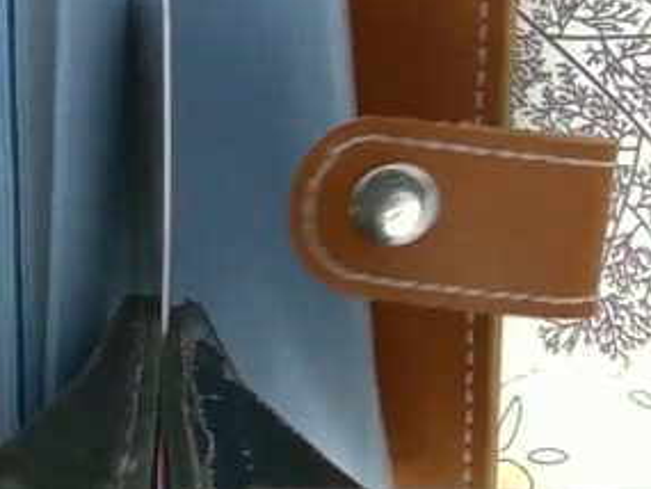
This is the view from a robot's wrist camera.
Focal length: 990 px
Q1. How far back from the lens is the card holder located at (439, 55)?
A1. about 13.2 cm

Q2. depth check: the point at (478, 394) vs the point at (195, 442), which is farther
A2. the point at (478, 394)

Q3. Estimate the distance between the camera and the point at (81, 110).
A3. about 11.7 cm

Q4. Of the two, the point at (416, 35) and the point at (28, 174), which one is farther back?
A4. the point at (416, 35)

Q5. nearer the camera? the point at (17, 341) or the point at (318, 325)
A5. the point at (17, 341)

